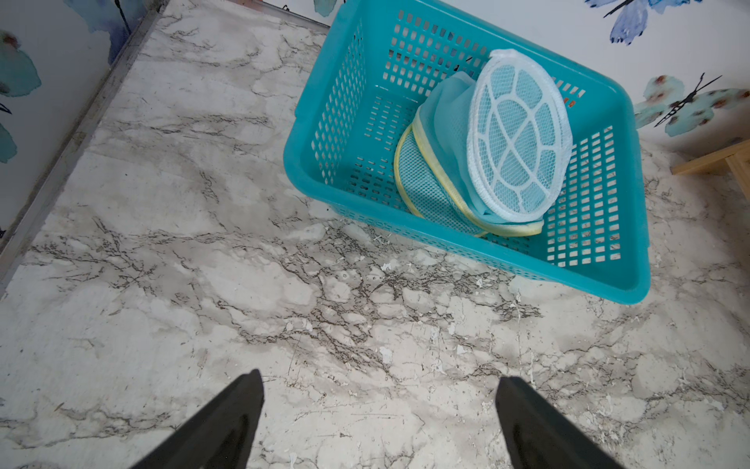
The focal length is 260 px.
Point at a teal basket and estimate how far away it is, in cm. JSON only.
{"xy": [394, 46], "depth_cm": 32.8}
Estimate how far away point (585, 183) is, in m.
0.329
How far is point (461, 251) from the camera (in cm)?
30.0
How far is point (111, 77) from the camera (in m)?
0.355
